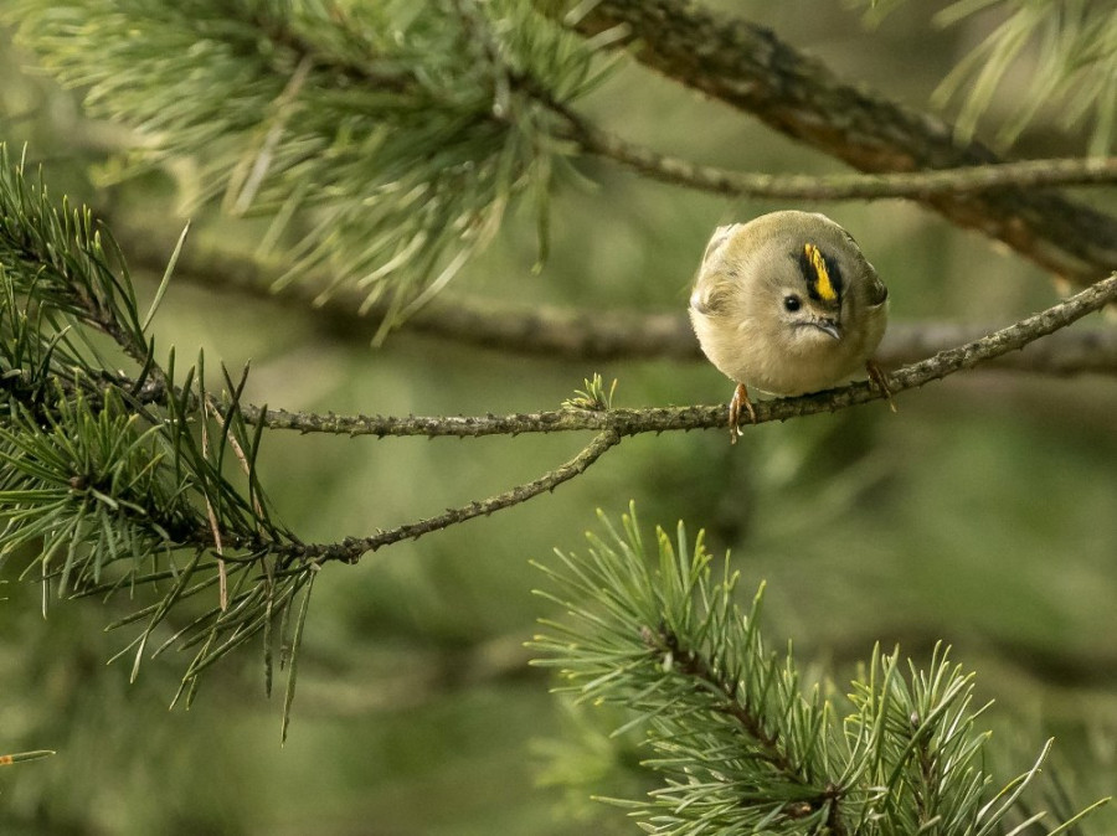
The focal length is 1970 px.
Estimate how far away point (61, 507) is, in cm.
41.0
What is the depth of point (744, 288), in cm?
65.7
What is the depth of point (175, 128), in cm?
55.7
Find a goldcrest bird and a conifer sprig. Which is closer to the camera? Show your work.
Goldcrest bird: pixel (787, 308), depth ≈ 63.1 cm
Conifer sprig: pixel (763, 710), depth ≈ 44.2 cm
Compare the depths: 44.2 < 63.1
Answer: conifer sprig
